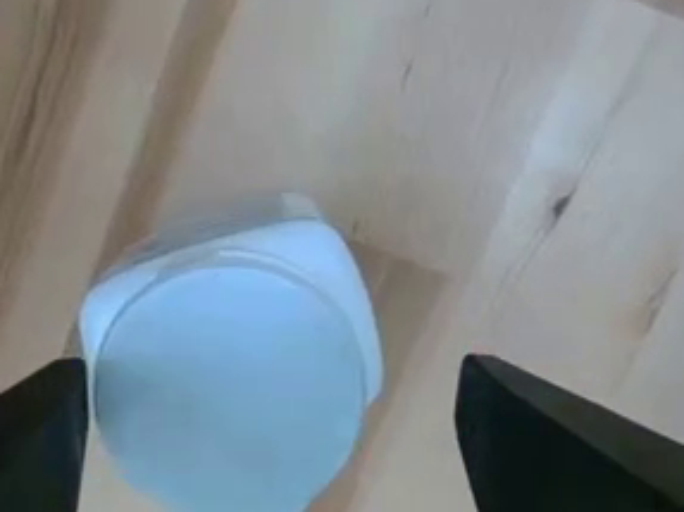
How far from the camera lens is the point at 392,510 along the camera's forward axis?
0.204 metres

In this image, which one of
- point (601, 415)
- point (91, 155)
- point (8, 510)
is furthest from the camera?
point (91, 155)

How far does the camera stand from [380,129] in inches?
7.28

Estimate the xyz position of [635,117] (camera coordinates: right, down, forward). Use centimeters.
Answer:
(6.6, -3.2, 19.3)

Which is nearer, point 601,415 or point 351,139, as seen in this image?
point 601,415

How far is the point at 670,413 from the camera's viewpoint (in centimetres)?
20.8

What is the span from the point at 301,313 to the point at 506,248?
101 mm

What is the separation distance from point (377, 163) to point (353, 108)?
1.4 centimetres

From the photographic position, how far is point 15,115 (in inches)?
6.78

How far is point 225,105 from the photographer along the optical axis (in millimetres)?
179

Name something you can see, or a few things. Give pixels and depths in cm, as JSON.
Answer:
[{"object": "white bottle", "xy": [232, 391], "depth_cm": 10.5}]

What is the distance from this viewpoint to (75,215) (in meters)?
0.178

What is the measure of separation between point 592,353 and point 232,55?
11.4cm

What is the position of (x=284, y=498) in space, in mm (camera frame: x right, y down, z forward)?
(-8, 34, 109)

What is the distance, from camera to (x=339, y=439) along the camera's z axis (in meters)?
0.108

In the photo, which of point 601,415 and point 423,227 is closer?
point 601,415

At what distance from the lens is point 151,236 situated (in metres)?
0.182

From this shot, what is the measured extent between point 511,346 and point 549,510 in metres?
0.114
